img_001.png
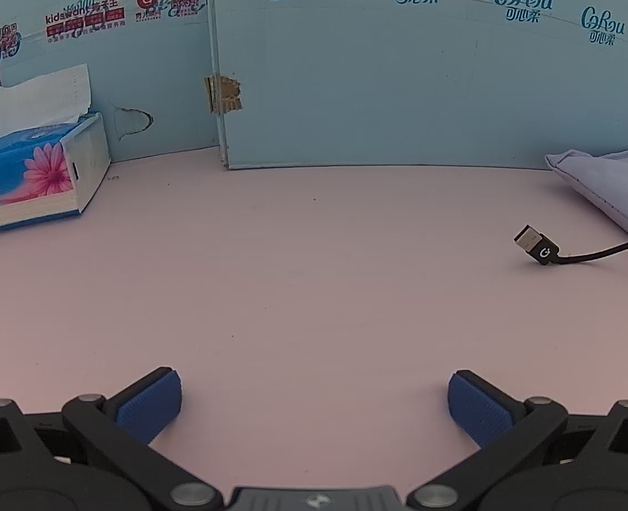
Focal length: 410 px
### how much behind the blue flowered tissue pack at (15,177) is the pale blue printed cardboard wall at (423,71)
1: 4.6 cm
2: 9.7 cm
1

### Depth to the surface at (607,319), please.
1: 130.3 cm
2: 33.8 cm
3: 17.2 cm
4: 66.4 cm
3

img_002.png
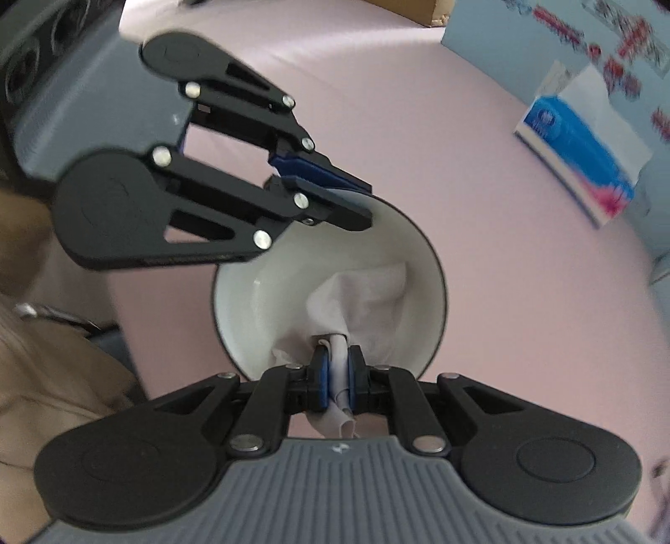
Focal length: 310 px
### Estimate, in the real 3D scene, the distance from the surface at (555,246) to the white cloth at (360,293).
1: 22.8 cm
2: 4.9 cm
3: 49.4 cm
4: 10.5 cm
1

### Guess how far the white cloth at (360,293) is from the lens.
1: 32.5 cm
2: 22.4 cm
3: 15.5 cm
3

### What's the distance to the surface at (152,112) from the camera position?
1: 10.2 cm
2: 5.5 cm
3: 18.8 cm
1

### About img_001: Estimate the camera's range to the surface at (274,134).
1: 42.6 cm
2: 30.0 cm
2

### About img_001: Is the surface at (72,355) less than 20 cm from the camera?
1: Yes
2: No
1

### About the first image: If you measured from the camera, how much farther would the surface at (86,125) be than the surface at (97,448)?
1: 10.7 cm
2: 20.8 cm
2

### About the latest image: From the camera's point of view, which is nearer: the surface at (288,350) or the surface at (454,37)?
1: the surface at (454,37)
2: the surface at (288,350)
2

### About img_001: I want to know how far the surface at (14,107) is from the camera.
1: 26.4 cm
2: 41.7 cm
1

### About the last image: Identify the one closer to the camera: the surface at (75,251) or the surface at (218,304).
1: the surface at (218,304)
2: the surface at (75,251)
2

